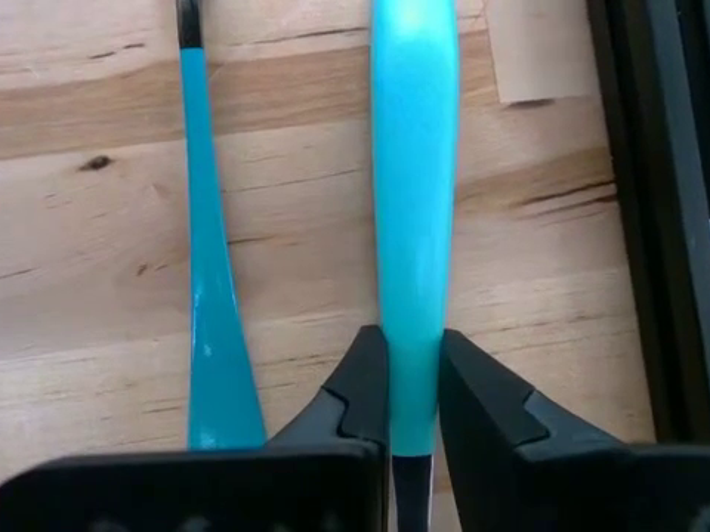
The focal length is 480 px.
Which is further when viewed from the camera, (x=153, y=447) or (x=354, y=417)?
(x=153, y=447)

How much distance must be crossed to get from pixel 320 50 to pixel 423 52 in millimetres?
29

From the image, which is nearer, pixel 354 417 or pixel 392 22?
pixel 354 417

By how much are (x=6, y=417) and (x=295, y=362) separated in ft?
0.208

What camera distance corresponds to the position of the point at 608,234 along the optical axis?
0.380ft

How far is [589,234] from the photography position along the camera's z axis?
116mm

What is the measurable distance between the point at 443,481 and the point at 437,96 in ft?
0.285

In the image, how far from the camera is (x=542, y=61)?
0.379 ft

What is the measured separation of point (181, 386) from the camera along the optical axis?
4.31 inches

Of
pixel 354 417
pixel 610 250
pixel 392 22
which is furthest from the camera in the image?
pixel 610 250

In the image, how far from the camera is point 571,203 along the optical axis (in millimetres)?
115

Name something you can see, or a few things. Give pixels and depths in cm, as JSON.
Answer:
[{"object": "teal-blue spoon handle", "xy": [414, 192], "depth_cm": 9.5}, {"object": "black frame rail", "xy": [670, 222], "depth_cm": 10.2}]

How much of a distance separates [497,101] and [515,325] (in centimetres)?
5.5

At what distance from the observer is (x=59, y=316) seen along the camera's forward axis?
0.355ft

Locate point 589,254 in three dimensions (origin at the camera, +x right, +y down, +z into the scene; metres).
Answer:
(0.058, -0.003, 0.116)

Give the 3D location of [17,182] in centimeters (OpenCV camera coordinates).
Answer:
(-7.4, -1.8, 10.8)

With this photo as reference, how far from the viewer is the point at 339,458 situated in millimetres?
35

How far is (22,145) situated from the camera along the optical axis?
0.108 m
